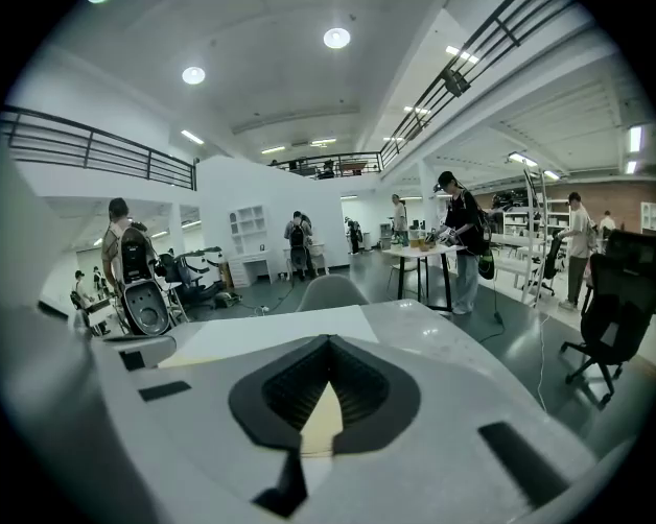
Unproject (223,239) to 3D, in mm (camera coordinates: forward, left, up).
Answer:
(3626, 2725, 569)

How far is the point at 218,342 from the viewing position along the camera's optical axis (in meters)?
0.490

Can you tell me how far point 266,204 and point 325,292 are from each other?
11.296ft

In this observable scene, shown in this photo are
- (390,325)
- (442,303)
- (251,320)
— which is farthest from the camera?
(442,303)

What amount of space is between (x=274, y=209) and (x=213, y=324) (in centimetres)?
348.0

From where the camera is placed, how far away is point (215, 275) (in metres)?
3.285

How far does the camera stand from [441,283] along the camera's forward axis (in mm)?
2272

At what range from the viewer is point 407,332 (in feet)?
1.447

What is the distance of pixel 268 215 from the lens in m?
3.631

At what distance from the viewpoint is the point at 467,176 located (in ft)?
9.366

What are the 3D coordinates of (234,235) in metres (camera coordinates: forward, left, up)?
(3.558, 2.330, 0.653)

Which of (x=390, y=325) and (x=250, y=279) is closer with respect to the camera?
(x=390, y=325)

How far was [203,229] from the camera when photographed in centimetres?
355.6

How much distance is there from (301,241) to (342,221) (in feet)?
4.272

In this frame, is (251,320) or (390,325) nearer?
(390,325)

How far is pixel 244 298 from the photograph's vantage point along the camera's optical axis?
282.8 cm

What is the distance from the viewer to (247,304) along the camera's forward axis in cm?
253.2

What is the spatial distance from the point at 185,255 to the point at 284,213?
2404mm

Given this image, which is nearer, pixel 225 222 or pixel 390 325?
pixel 390 325

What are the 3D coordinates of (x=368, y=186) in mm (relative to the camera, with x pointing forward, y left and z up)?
(4527, -1255, 2360)

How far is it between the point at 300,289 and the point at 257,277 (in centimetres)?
168.5

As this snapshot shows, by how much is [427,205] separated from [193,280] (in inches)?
179.02

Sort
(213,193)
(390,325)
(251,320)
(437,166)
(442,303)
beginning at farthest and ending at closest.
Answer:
(213,193), (437,166), (442,303), (251,320), (390,325)
